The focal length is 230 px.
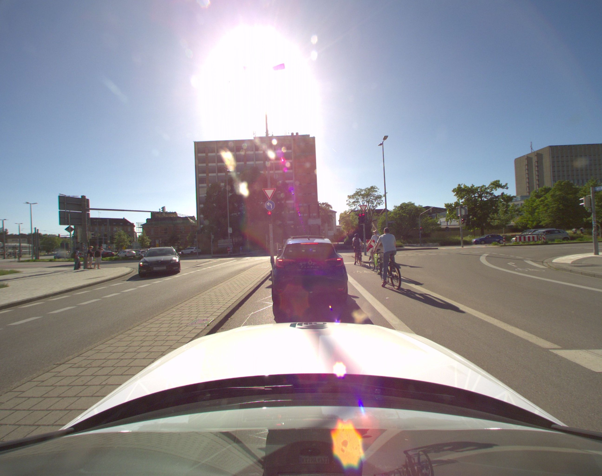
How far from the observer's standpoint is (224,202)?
165ft

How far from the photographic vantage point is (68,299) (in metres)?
6.96

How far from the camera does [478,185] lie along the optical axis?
4810 centimetres

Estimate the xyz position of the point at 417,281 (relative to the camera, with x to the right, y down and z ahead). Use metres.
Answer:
(3.77, 1.50, 7.60)

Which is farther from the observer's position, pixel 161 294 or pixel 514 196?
pixel 514 196

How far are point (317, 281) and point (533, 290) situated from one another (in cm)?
614

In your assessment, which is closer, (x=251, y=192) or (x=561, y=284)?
(x=561, y=284)

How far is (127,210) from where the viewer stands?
22699 millimetres

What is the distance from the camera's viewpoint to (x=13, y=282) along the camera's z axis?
12.3 m

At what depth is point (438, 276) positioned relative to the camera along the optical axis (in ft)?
27.7

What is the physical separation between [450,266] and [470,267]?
2.72 feet

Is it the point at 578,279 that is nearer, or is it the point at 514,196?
the point at 578,279

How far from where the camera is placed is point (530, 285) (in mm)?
6616

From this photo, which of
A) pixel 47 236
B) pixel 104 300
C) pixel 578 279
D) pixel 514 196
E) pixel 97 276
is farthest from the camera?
pixel 47 236

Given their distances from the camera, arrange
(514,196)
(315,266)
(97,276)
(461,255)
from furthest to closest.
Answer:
(514,196) > (461,255) > (97,276) > (315,266)

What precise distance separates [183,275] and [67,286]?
419 centimetres

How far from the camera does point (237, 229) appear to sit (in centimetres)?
5237

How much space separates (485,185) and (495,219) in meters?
9.30

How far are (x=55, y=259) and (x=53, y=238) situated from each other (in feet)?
67.8

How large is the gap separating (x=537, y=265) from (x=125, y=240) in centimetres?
8010

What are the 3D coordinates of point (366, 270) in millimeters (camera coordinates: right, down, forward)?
(2773, 1526, 10177)

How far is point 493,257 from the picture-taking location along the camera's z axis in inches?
519

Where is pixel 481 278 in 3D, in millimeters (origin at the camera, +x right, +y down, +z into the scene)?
(6099, 1434, 7787)
